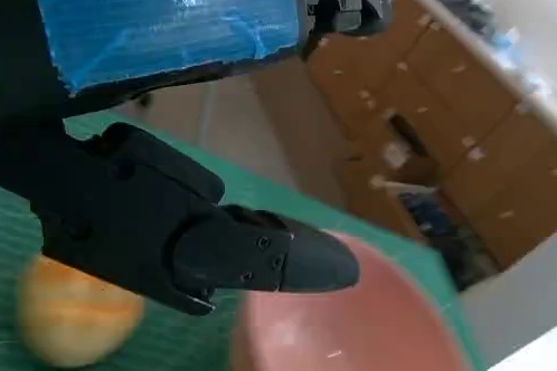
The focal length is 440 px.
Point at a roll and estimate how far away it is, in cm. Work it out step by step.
Position in the image: (76, 312)
Edge pixels: (17, 298), (123, 342)
Size in the image = √((123 − 17)² + (342 − 298)²) = 115 px
True size ≈ 7.0 cm
Depth = focal length × true size / size in the image = 440 × 7.0 / 115 = 26.8 cm
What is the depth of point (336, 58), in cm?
262.7
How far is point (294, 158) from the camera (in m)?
2.036
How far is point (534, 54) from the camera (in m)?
2.097
